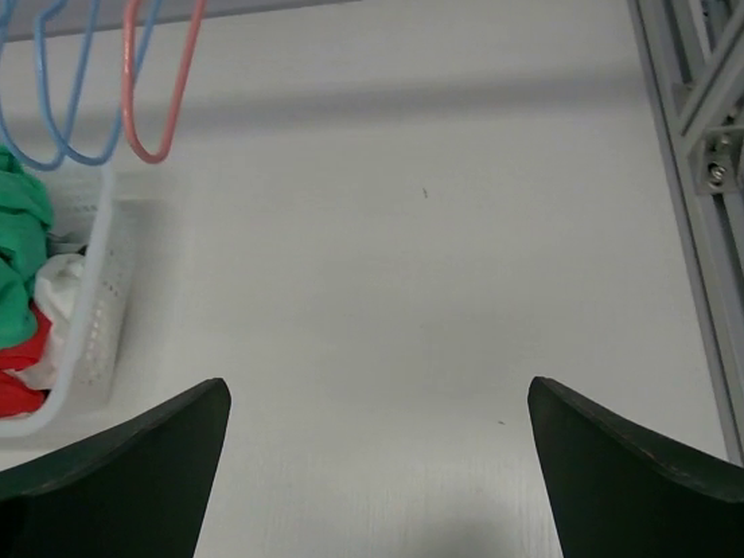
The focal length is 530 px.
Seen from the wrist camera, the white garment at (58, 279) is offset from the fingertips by 0.30 meters to the left.
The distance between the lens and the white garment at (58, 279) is 0.48 meters.
